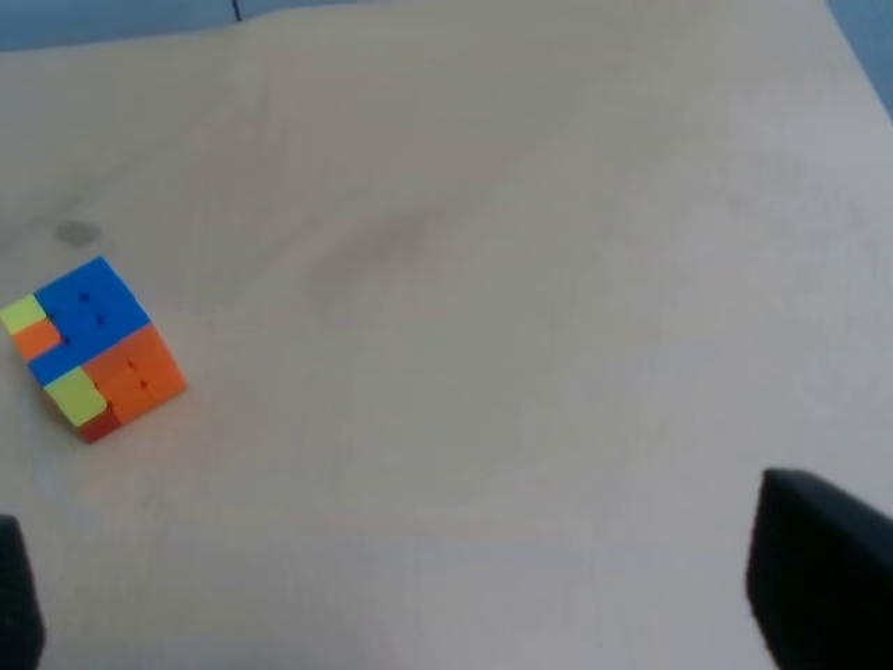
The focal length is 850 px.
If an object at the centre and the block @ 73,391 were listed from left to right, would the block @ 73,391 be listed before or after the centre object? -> Before.
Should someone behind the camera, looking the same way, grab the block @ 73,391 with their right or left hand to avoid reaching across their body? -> Left.
